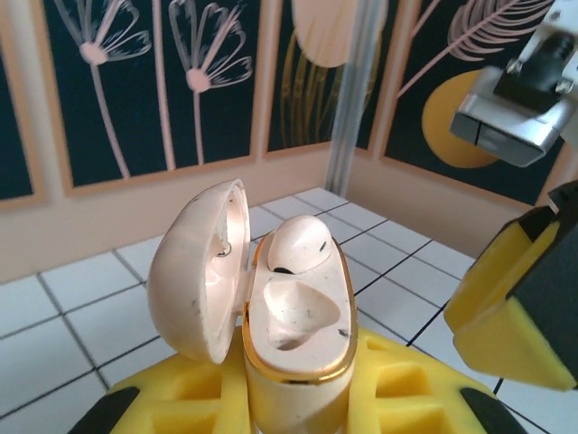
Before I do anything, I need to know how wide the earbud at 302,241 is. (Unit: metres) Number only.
0.014

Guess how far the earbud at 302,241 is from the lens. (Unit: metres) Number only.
0.084

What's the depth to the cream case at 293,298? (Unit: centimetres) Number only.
7.7

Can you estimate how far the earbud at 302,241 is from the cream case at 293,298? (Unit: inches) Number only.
0.6

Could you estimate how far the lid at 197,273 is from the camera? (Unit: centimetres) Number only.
6.0

